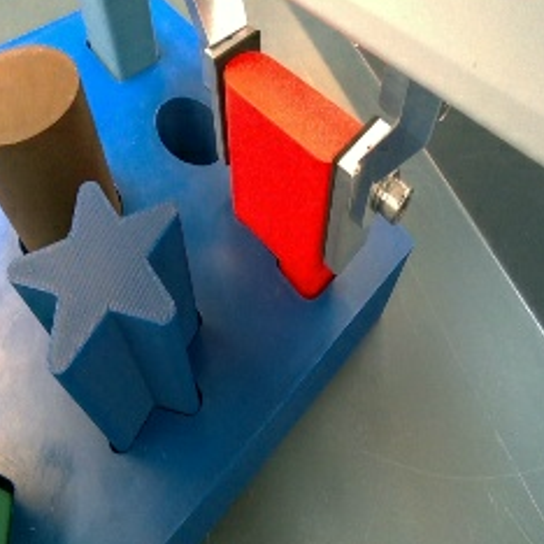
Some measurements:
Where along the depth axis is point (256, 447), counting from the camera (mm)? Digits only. 132
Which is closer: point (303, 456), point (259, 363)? point (259, 363)
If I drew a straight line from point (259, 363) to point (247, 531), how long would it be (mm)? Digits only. 61
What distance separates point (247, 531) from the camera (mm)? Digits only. 153
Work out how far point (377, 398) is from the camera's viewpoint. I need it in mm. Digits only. 180
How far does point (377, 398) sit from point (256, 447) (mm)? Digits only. 75
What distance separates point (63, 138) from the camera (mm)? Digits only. 110
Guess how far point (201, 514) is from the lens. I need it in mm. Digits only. 119
